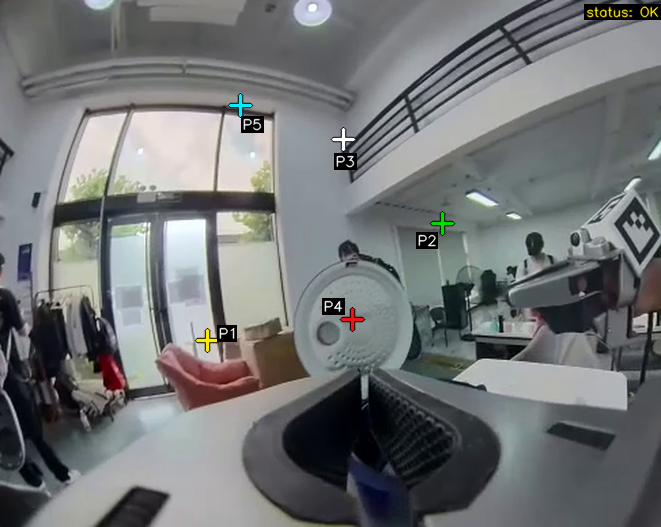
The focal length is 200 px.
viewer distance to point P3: 12.7 feet
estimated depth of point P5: 10.4 feet
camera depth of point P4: 1.3 feet
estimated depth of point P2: 16.2 feet
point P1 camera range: 8.5 feet
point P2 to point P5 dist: 17.5 feet
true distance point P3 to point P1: 14.0 feet
